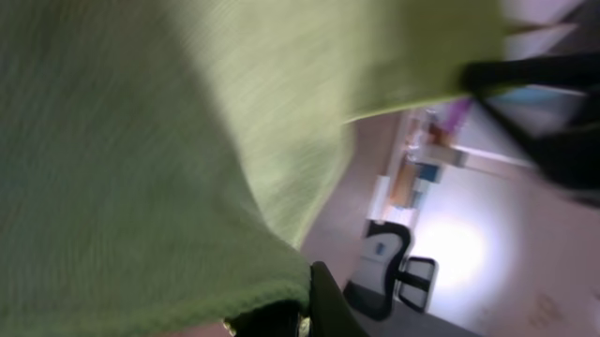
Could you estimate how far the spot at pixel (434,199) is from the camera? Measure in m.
The spot at pixel (434,199) sits about 3.12 metres away.
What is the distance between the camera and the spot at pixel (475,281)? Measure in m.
Approximately 2.99 metres.
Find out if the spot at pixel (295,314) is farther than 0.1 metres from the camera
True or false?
false
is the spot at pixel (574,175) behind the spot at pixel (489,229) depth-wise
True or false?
false
